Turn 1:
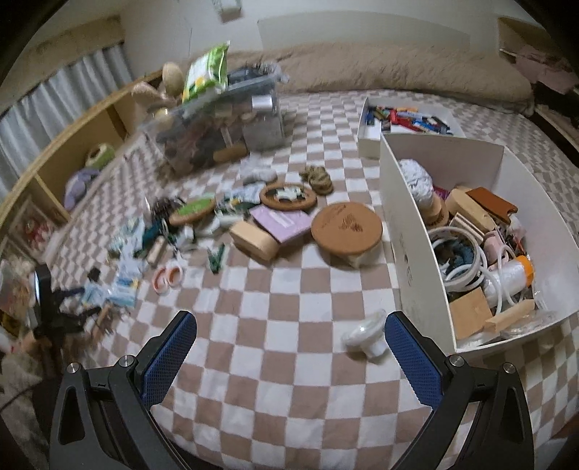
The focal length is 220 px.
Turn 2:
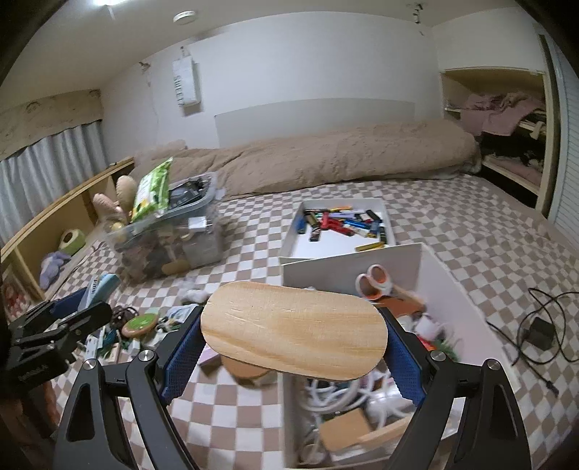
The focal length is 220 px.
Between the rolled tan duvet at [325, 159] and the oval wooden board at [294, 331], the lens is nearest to the oval wooden board.
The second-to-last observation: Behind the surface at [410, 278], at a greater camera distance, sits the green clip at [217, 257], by 117 mm.
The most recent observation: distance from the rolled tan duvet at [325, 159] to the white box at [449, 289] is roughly 748 mm
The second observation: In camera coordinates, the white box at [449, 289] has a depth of 282 mm.
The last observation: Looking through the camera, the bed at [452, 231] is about 541 mm away.
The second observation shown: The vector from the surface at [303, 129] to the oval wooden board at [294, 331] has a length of 1225 mm.
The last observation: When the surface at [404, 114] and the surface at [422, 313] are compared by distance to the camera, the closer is the surface at [422, 313].
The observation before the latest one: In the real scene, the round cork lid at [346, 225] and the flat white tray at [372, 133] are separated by 354 mm, point to point.
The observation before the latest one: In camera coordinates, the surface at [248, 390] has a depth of 214 mm.
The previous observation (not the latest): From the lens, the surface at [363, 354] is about 220 mm away.
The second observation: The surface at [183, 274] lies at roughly 586 mm from the camera.
